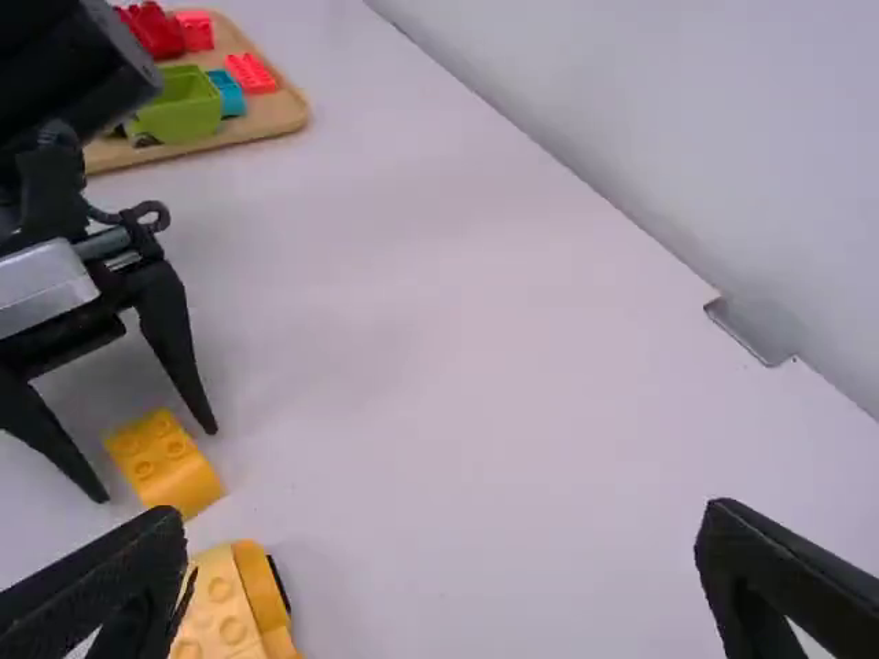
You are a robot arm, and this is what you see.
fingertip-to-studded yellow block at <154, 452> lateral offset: 138 millimetres to the left
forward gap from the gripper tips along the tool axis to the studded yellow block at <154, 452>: 134 millimetres
